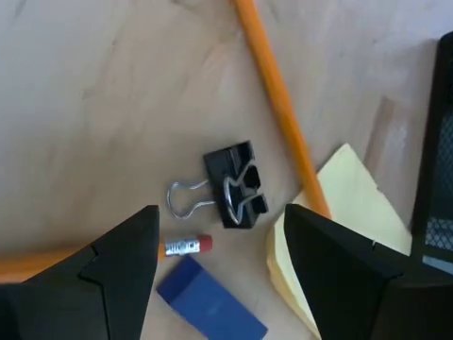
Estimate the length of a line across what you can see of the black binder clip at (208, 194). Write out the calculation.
True size ≈ 4.1 cm
Edges: (168, 206), (260, 181)
Size in pixels = √((260 − 168)² + (206 − 181)²) = 95 px
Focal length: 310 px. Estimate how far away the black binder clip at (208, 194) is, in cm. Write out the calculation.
Distance = focal length × true size / size in pixels = 310 × 4.1 / 95 = 13.4 cm
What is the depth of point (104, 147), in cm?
11.7
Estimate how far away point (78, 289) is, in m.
0.05
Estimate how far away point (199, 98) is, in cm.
12.9
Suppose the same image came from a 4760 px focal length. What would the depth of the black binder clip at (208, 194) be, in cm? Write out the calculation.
Distance = focal length × true size / size in pixels = 4760 × 4.1 / 95 = 205.4 cm
